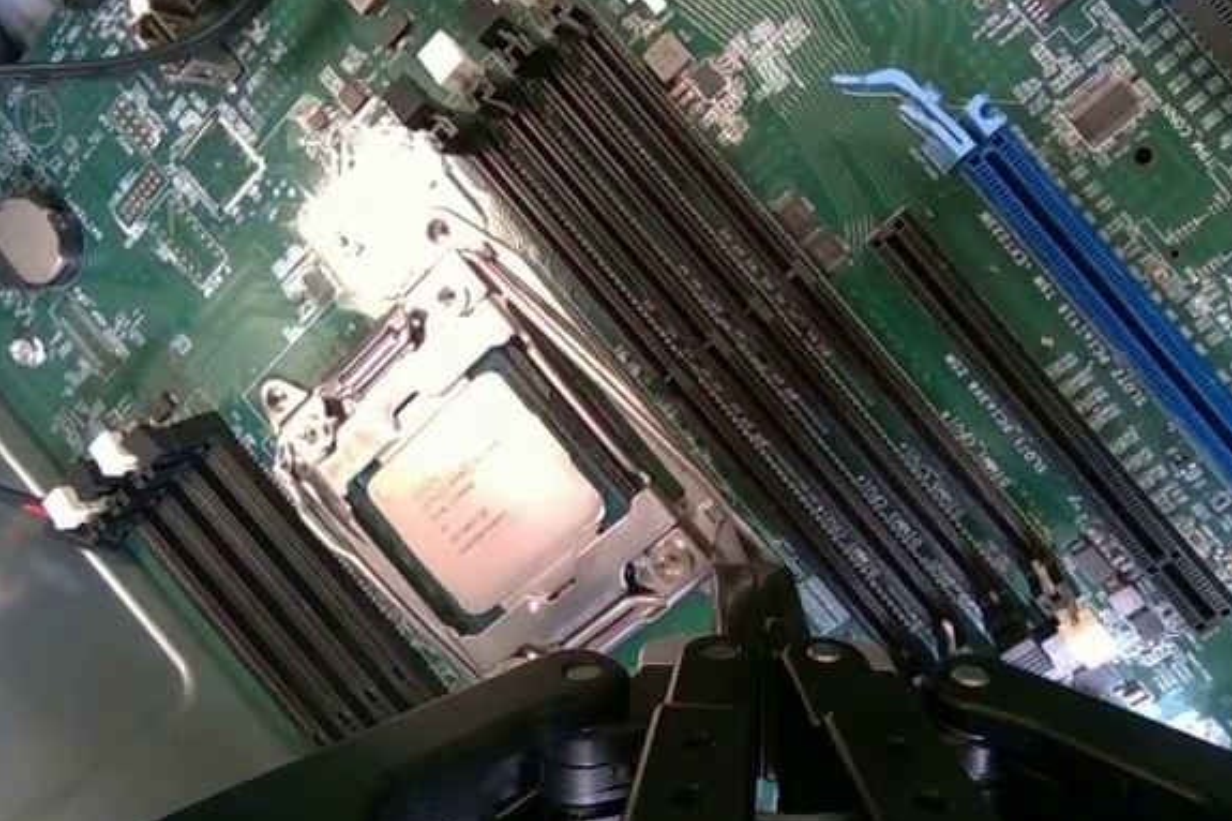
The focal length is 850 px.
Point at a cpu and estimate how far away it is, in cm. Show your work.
Position in the image: (472, 491)
Edge pixels: (424, 430), (546, 568)
Apparent size = sqrt((546 - 424)^2 + (568 - 430)^2) = 184 px
True size: about 3.8 cm
Depth = focal length * true size / apparent size = 850 * 3.8 / 184 = 17.6 cm
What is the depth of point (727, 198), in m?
0.15
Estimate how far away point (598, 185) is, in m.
0.16
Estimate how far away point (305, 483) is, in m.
0.19
